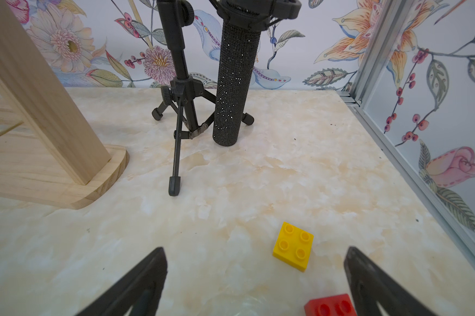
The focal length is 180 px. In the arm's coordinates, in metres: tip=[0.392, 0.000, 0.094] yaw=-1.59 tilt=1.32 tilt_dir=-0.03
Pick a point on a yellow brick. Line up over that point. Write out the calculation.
Yellow brick: pixel (292, 247)
Going straight down, the gripper lands at: (251, 304)
Error right in the picture ≈ 0.038 m
Error up in the picture ≈ 0.041 m
Picture right, in the arm's axes = (cos(yaw), sin(yaw)) = (cos(-1.59), sin(-1.59)) = (-0.019, -1.000)
Picture up, in the arm's axes = (-sin(yaw), cos(yaw)) = (1.000, -0.019)
Move = error right × picture right + error up × picture up = 0.038 × (-0.019, -1.000) + 0.041 × (1.000, -0.019) = (0.040, -0.039) m
New position = tip + move = (0.392, 0.000) + (0.040, -0.039) = (0.432, -0.039) m
Distance to move = √(0.040² + (-0.039)²) = 0.056 m
Already lined up (within 0.02 m)? 0.056 ≥ 0.02, so no
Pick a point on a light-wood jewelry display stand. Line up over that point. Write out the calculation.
Light-wood jewelry display stand: pixel (46, 180)
Going straight down, the gripper lands at: (251, 304)
Error right in the picture ≈ -0.241 m
Error up in the picture ≈ 0.101 m
Picture right, in the arm's axes = (cos(yaw), sin(yaw)) = (cos(-1.59), sin(-1.59)) = (-0.019, -1.000)
Picture up, in the arm's axes = (-sin(yaw), cos(yaw)) = (1.000, -0.019)
Move = error right × picture right + error up × picture up = -0.241 × (-0.019, -1.000) + 0.101 × (1.000, -0.019) = (0.106, 0.239) m
New position = tip + move = (0.392, 0.000) + (0.106, 0.239) = (0.498, 0.239) m
Distance to move = √(0.106² + 0.239²) = 0.261 m
Already lined up (within 0.02 m)? 0.261 ≥ 0.02, so no
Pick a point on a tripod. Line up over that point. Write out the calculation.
Tripod: pixel (176, 11)
Going straight down, the gripper lands at: (251, 304)
Error right in the picture ≈ -0.082 m
Error up in the picture ≈ 0.182 m
Picture right, in the arm's axes = (cos(yaw), sin(yaw)) = (cos(-1.59), sin(-1.59)) = (-0.019, -1.000)
Picture up, in the arm's axes = (-sin(yaw), cos(yaw)) = (1.000, -0.019)
Move = error right × picture right + error up × picture up = -0.082 × (-0.019, -1.000) + 0.182 × (1.000, -0.019) = (0.184, 0.079) m
New position = tip + move = (0.392, 0.000) + (0.184, 0.079) = (0.576, 0.079) m
Distance to move = √(0.184² + 0.079²) = 0.200 m
Already lined up (within 0.02 m)? 0.200 ≥ 0.02, so no
